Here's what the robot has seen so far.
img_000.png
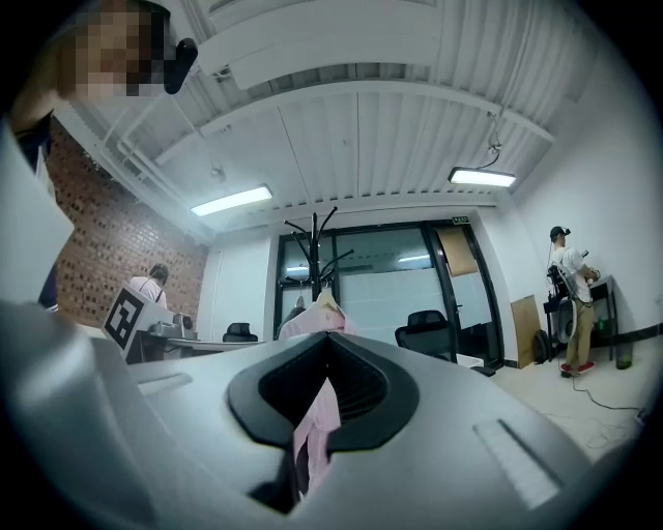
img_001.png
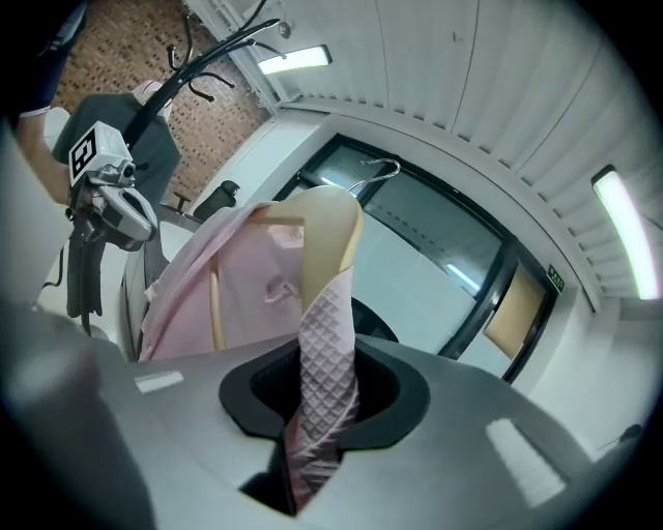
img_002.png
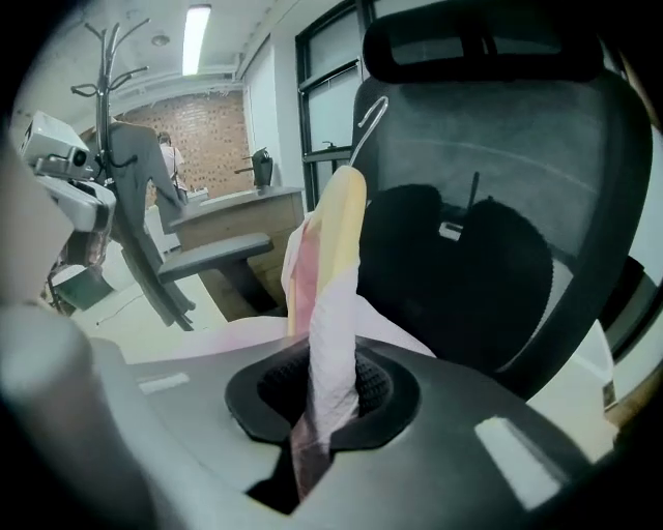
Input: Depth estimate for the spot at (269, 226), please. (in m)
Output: It's 0.58 m away.
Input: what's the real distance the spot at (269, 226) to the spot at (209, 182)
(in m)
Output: My estimate is 2.66 m.
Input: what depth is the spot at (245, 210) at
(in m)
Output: Maybe 0.49 m.
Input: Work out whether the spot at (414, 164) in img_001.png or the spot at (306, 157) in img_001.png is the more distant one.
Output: The spot at (306, 157) in img_001.png is the farther one.
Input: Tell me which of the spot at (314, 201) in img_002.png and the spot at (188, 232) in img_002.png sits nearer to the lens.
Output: The spot at (188, 232) in img_002.png.
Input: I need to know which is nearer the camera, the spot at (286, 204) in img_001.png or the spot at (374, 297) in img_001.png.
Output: The spot at (286, 204) in img_001.png is nearer the lens.
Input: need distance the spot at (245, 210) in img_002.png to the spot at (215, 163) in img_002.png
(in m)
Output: Straight line: 2.67 m.
